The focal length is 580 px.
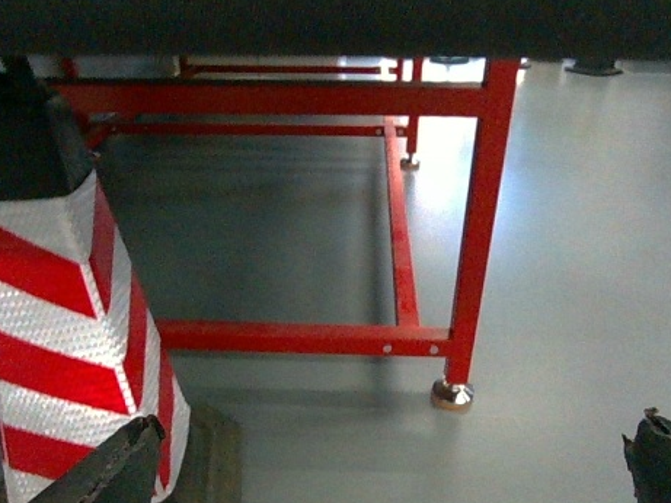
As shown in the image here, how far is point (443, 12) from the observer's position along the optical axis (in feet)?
0.745

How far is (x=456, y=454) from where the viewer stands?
0.959 meters

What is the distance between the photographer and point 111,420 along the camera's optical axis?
0.690 m

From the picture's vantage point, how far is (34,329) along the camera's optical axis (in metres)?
0.642

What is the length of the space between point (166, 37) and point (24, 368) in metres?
0.549

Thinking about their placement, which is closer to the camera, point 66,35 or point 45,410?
point 66,35

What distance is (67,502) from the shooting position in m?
0.076

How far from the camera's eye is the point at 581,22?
8.94 inches

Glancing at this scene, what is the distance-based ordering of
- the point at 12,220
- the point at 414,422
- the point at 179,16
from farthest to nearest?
the point at 414,422 → the point at 12,220 → the point at 179,16

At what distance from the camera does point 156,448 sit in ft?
0.346

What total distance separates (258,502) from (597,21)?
0.828 meters

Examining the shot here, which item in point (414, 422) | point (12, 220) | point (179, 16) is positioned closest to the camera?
point (179, 16)

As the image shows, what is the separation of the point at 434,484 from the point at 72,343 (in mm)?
583

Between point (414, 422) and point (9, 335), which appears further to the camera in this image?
point (414, 422)

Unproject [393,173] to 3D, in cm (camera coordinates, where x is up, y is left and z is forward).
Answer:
(23.2, -17.6, 179.2)

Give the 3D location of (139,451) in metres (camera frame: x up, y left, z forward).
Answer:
(-0.033, 0.032, 0.092)

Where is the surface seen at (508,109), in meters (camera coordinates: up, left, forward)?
(0.192, -0.236, 0.811)

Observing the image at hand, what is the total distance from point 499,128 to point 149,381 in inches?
23.07

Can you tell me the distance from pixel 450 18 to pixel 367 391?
94.5cm

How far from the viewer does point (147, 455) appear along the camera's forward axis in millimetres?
97

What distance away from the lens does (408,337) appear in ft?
3.328

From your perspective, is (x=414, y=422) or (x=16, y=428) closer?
(x=16, y=428)
